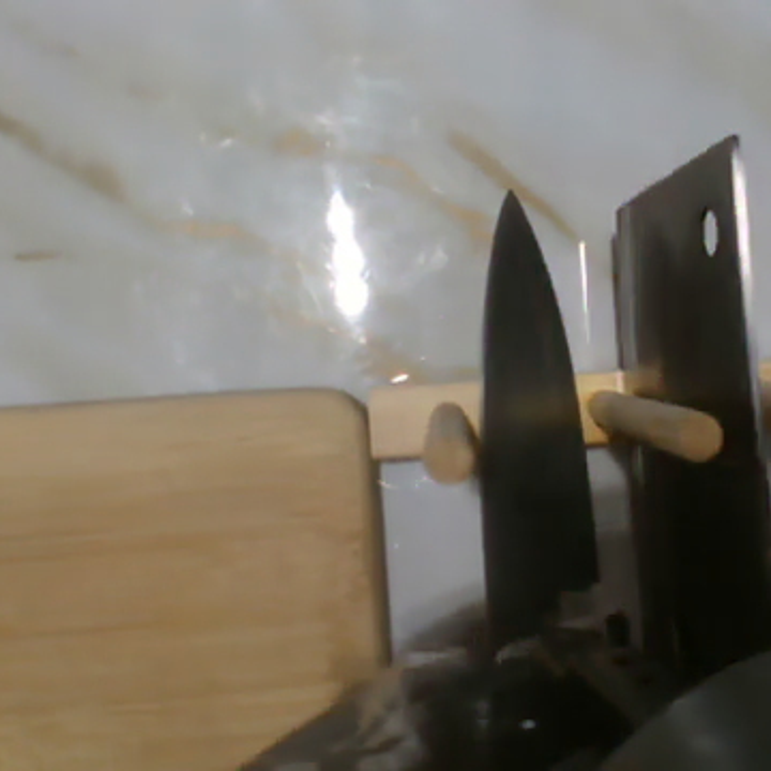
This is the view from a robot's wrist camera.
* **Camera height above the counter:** 27.6 cm.
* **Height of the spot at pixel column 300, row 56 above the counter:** 0.0 cm.
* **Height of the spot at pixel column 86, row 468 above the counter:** 1.9 cm.
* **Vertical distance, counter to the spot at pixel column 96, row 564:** 1.8 cm.
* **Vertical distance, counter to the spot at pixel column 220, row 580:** 1.8 cm.
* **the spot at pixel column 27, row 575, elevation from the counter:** 1.8 cm.
